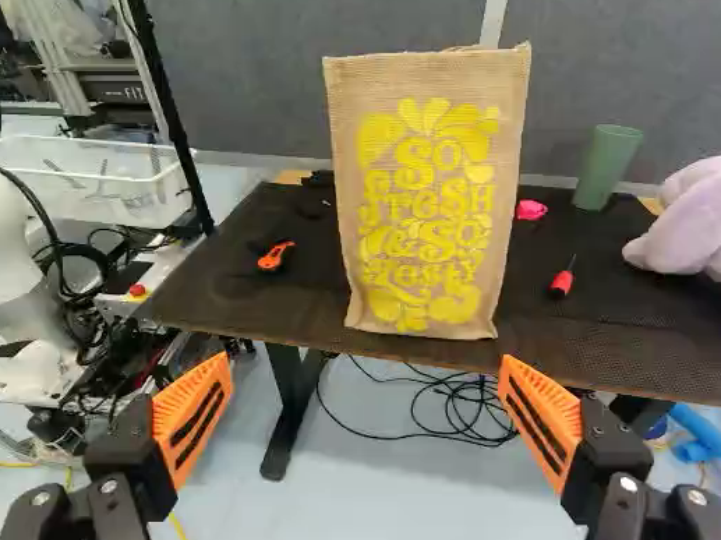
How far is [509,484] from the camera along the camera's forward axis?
86.2 cm

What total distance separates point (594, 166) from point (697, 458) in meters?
0.92

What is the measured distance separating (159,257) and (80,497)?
875mm

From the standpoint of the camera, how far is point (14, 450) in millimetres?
858

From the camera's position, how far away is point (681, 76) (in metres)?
0.78

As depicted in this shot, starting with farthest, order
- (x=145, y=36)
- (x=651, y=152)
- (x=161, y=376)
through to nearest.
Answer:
1. (x=651, y=152)
2. (x=161, y=376)
3. (x=145, y=36)

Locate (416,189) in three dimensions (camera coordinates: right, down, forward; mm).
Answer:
(63, -89, 377)

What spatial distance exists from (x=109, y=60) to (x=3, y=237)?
3.52 metres

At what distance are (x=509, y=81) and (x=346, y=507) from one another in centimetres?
95.4

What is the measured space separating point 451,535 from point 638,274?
732mm

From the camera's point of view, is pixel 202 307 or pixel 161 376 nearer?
pixel 202 307

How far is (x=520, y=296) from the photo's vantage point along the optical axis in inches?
21.61

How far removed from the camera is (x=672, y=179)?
1.851 ft

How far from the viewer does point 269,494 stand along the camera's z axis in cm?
84.1

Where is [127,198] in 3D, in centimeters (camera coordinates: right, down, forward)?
(-52.7, -15.9, 77.1)

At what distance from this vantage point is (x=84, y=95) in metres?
3.06

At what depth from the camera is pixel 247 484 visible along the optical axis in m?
0.86

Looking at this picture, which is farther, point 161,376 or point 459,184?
point 161,376

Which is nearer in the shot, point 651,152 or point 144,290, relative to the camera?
point 144,290

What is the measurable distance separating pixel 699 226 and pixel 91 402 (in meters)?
1.13

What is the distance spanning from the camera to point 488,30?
2.703 ft

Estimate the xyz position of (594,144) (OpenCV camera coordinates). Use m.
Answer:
(0.540, -0.287, 0.772)

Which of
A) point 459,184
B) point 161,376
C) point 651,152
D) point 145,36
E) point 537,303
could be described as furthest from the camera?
point 651,152
